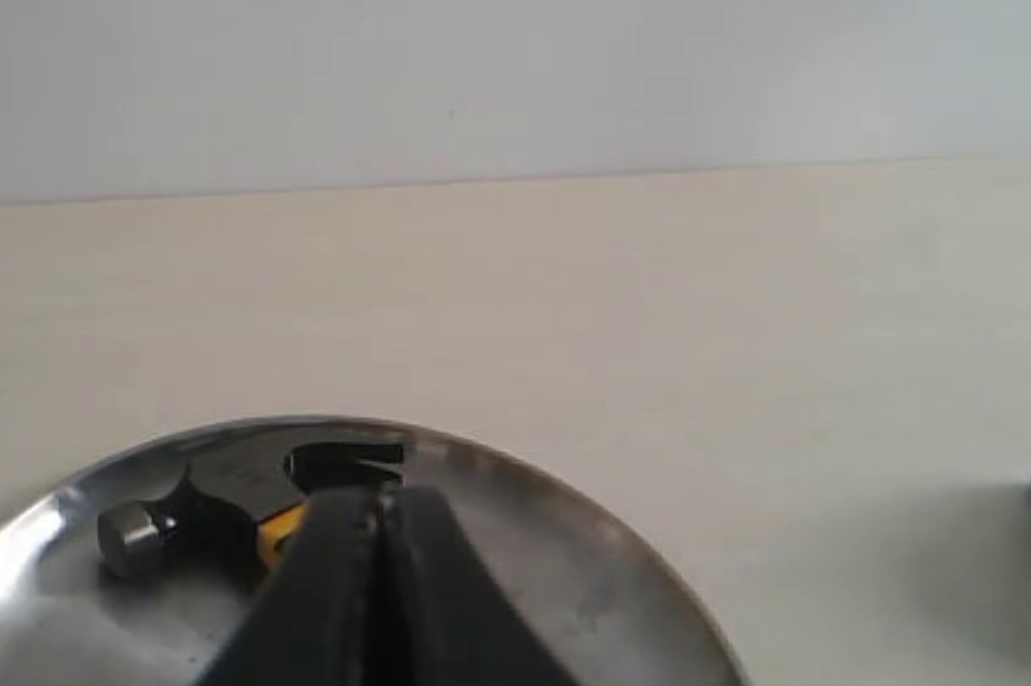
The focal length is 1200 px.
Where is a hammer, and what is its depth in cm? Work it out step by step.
Pixel: (238, 499)
Edges: (101, 555), (402, 455)
Size in the image = √((402 - 101)² + (555 - 455)²) = 317 px
Physical size ≈ 11.6 cm
Depth = focal length × physical size / size in the image = 1200 × 11.6 / 317 = 43.9 cm
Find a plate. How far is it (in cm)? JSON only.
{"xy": [42, 662], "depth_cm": 37.9}
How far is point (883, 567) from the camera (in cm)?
45.4
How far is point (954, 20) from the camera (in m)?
0.710
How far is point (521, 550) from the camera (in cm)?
43.4
